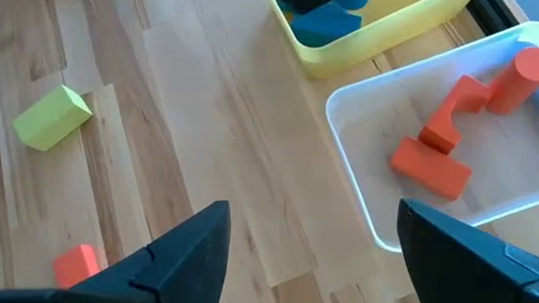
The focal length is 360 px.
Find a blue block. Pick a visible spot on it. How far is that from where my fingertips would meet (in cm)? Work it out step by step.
Where the fingertips would meet: at (318, 214), depth ≈ 10.9 cm
Blue block: at (325, 24), depth ≈ 34.4 cm
Forward = object depth − fingertip depth = 34.4 − 10.9 = 23.5 cm
Right of the fingertips ≈ 2.9 cm
Down from the fingertips ≈ -14.1 cm
Total distance = √(forward² + right² + down²) = √(23.5² + 2.9² + (-14.1)²) = 27.6 cm
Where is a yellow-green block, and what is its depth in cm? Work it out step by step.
Location: (60, 112)
Edge pixels: (22, 141), (80, 97)
Size in the image = √((80 − 22)² + (141 − 97)²) = 73 px
True size ≈ 6.6 cm
Distance from the camera = focal length × true size / size in the image = 360 × 6.6 / 73 = 32.5 cm
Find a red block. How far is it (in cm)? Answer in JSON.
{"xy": [75, 264], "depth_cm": 31.3}
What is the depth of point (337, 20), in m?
0.345
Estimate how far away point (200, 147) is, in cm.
34.9
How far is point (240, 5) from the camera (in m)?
0.391
